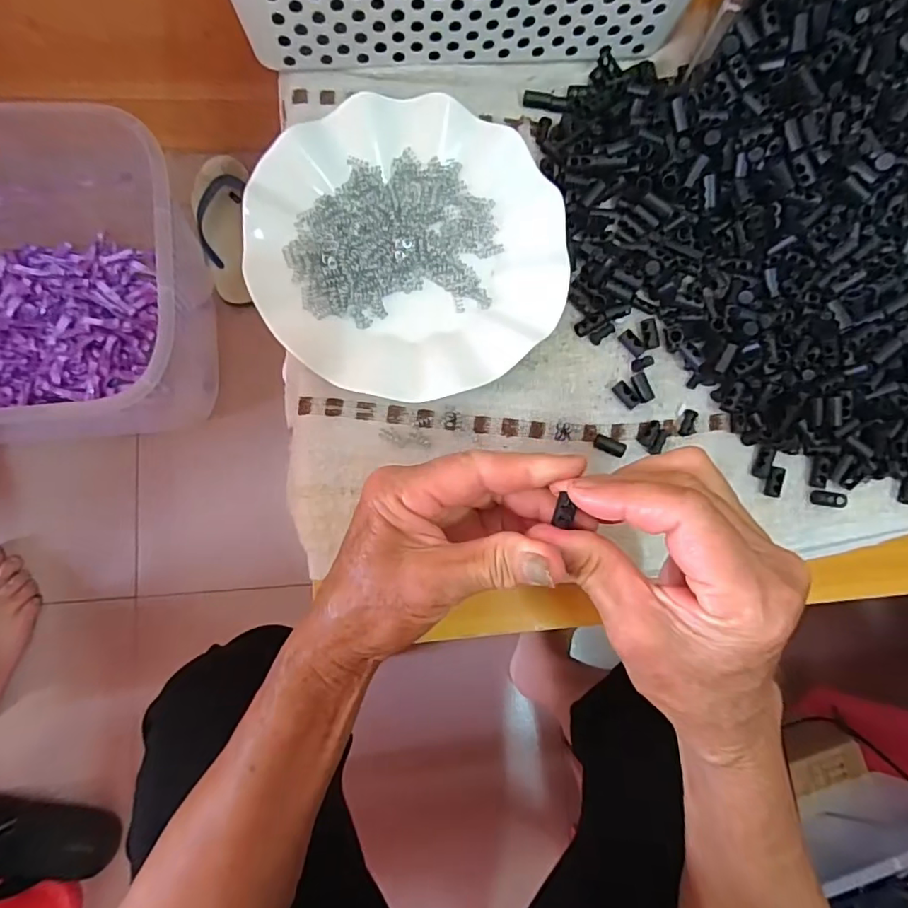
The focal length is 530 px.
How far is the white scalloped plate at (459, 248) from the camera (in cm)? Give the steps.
Opposite edges: (241, 254), (568, 254)
True size: about 19.6 cm
Size in the image = 568 - 241 = 327 px
Depth = focal length * true size / size in the image = 530 * 19.6 / 327 = 31.8 cm
